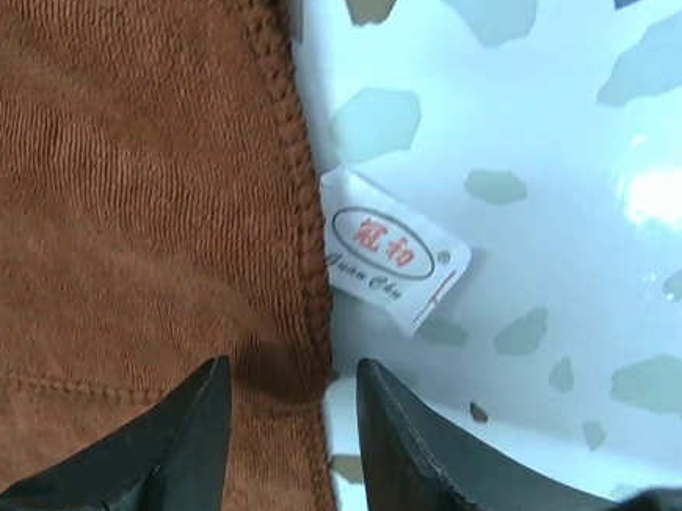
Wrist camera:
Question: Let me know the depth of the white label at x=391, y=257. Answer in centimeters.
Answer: Somewhere near 13.6 cm.

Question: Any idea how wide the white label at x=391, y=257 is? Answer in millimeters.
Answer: Roughly 32 mm.

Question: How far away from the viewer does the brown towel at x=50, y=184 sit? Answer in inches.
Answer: The depth is 5.9 in.

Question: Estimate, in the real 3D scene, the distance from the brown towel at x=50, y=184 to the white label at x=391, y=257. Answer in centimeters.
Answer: ~8.4 cm

